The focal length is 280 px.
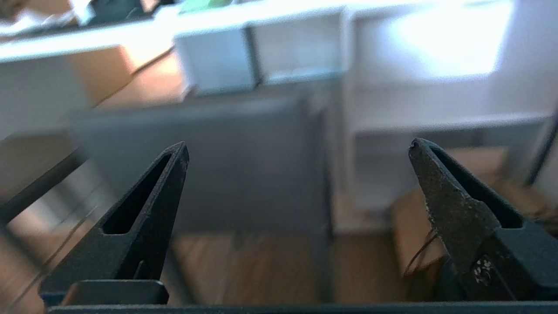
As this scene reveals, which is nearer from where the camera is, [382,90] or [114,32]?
[114,32]

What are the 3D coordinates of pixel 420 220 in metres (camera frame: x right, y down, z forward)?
(0.423, 0.189, 0.858)

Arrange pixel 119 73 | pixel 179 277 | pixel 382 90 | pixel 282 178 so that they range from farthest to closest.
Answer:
pixel 119 73 → pixel 382 90 → pixel 179 277 → pixel 282 178

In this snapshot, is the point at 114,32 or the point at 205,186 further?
the point at 114,32

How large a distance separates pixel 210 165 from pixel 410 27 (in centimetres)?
89.5

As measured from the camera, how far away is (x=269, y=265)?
3.489ft

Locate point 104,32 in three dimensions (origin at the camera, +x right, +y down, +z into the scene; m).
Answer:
(-0.506, -0.358, 0.791)

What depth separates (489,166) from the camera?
34.25 inches

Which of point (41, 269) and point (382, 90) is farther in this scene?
point (382, 90)

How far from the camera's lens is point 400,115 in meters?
0.929

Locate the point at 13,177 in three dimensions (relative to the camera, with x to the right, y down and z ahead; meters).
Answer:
(-0.706, 0.051, 0.729)

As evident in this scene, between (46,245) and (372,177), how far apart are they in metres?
1.545

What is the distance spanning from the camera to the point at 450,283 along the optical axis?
0.641m

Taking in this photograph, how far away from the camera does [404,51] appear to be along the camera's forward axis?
1.010 meters

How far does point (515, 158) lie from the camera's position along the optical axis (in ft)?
3.000

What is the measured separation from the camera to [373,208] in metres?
1.085

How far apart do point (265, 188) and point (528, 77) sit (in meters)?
0.925

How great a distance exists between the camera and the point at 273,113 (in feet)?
1.170

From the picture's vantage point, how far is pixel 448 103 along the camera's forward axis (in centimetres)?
93.7

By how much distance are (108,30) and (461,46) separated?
44.62 inches

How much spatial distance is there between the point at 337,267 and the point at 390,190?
375 millimetres

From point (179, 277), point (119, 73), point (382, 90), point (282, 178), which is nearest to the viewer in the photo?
point (282, 178)

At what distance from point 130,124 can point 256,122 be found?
17.7cm
